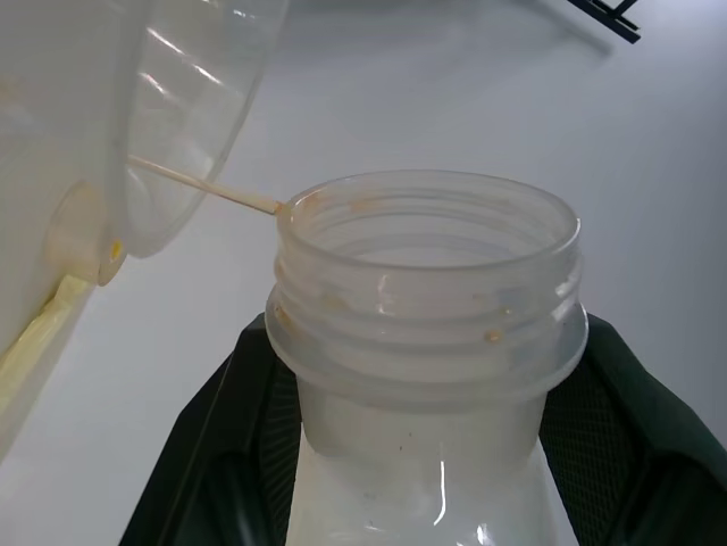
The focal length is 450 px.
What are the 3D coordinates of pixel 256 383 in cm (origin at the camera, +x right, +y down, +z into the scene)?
(-1.4, 1.6, 6.4)

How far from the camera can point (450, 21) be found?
788 millimetres

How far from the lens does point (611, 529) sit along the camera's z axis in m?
0.064

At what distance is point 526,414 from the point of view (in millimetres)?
72

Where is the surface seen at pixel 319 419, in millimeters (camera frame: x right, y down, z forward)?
(-6, 24, 75)

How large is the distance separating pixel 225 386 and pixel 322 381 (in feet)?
0.046

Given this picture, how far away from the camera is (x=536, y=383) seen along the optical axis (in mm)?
69

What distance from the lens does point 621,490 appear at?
0.062 m

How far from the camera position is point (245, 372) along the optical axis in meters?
0.066

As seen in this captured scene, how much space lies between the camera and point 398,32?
0.796 metres

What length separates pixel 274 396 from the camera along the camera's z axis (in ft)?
0.212

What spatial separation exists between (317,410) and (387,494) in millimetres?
24

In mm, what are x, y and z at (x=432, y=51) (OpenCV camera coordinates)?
(131, -390, 787)

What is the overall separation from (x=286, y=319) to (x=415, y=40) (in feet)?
2.770

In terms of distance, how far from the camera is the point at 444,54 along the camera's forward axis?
0.784 m
